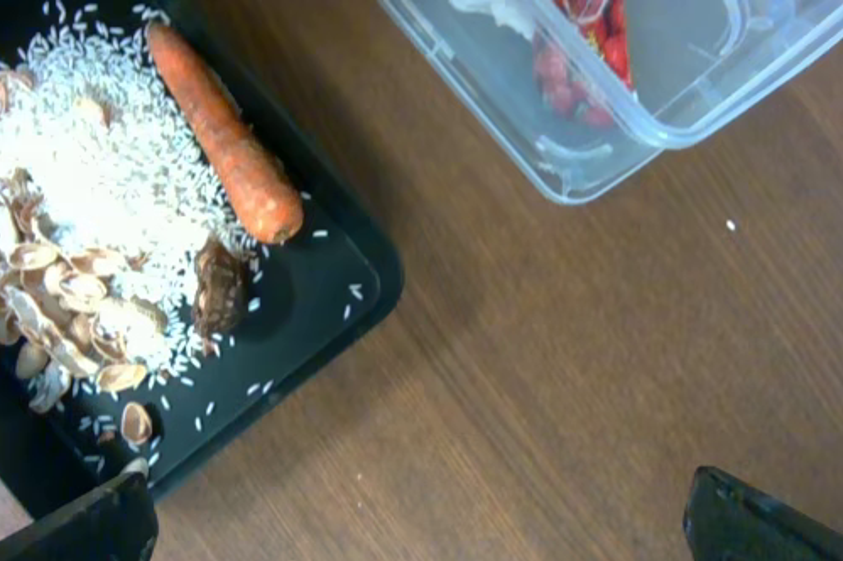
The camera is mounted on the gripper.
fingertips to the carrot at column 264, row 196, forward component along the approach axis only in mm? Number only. 177
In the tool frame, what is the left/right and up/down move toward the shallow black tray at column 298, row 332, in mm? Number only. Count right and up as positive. (-64, -61)
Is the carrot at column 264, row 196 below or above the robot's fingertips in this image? above
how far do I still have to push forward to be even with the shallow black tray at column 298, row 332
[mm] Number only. 172
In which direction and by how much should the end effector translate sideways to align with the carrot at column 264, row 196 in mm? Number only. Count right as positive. -74
